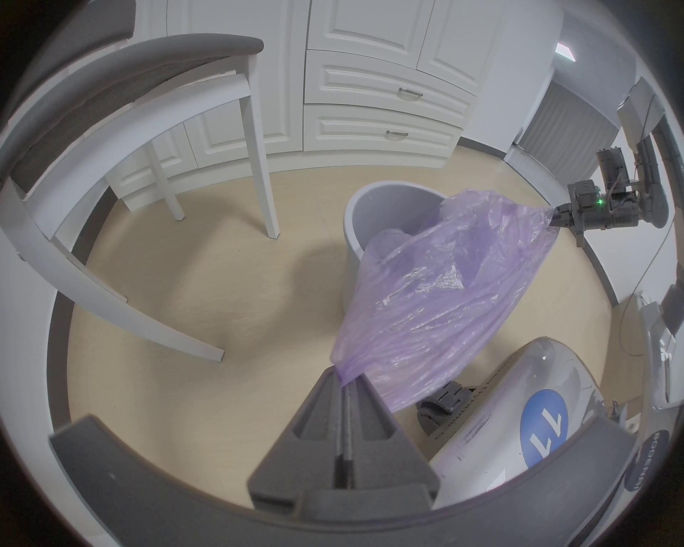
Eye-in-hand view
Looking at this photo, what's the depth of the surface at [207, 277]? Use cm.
Close to 40.4 cm.
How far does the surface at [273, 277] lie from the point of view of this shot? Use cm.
I'd estimate 42.7 cm.
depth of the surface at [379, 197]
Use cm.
It's about 28.0 cm away.
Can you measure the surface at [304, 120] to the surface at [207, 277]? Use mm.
My estimate is 594 mm.
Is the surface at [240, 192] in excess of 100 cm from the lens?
No
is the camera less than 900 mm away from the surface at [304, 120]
Yes
